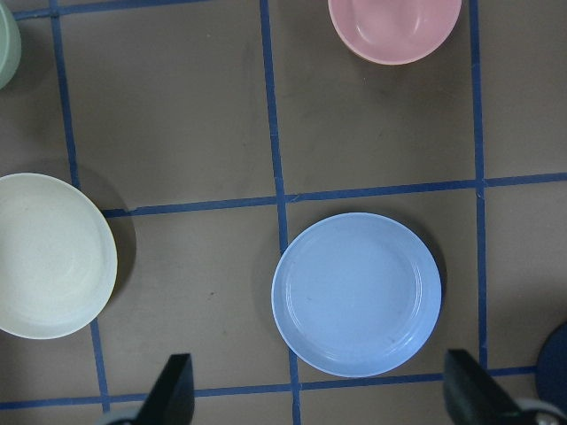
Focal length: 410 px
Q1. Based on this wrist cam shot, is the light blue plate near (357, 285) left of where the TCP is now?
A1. No

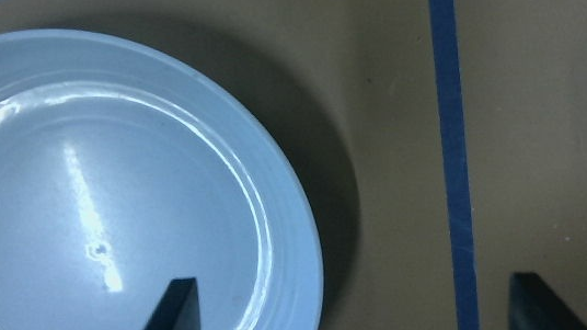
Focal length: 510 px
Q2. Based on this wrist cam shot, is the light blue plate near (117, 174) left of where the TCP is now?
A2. Yes

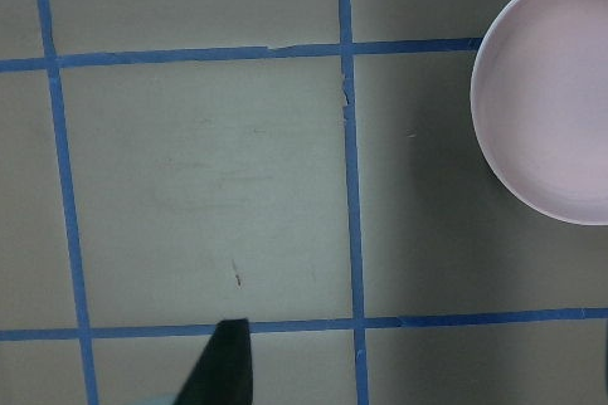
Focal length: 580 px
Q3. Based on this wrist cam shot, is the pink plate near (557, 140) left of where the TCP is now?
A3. No

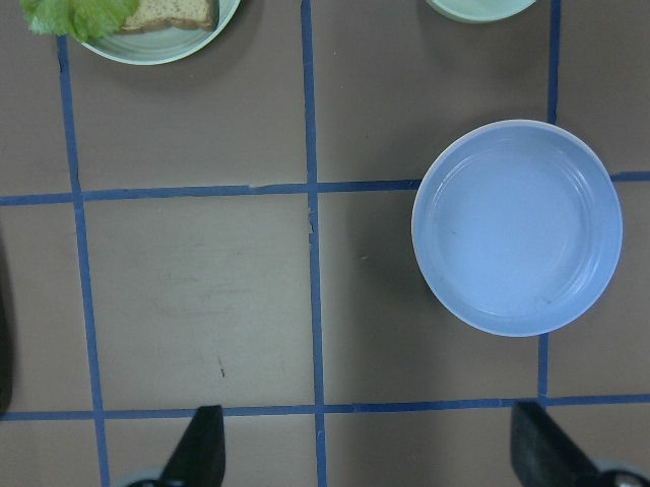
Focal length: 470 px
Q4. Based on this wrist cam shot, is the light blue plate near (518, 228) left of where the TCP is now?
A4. No

